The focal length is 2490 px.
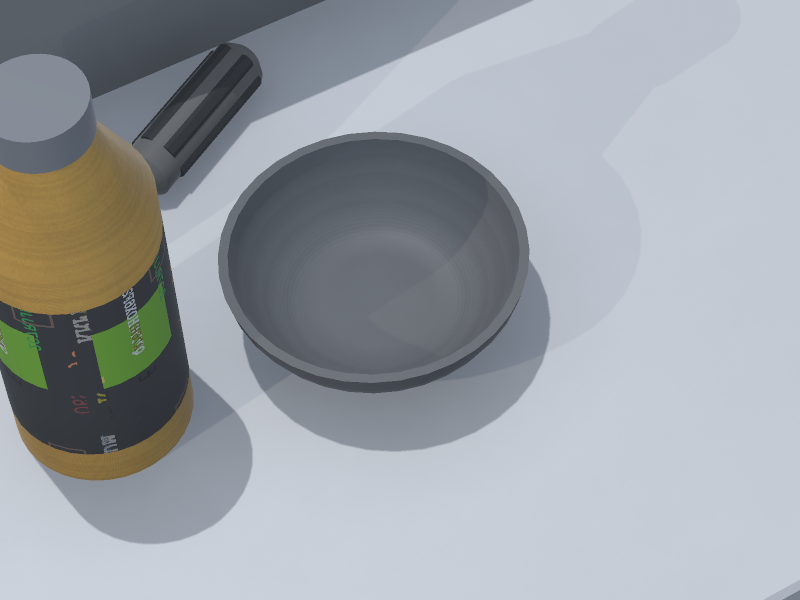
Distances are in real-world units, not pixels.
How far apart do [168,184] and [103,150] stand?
5.47 inches

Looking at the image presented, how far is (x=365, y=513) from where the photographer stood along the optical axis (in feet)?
2.429

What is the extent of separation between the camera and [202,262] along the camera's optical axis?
0.796 m

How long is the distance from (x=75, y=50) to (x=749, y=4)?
229 mm

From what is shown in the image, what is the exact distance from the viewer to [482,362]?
0.770 m

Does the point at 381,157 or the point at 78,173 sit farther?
the point at 381,157

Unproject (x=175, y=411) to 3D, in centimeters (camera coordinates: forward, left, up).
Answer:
(74.5, 6.7, -3.3)

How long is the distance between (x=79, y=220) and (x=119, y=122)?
17.5cm

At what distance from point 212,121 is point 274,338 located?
0.289ft

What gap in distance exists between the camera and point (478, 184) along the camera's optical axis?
2.558 ft

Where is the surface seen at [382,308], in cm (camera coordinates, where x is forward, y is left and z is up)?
(77.8, 0.5, -0.3)

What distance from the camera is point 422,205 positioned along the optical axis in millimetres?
793

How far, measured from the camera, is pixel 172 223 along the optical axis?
2.643 feet

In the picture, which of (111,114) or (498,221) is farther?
(111,114)

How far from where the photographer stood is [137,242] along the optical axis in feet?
2.210

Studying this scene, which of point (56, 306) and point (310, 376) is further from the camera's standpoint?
point (310, 376)

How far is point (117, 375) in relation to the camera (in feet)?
2.324
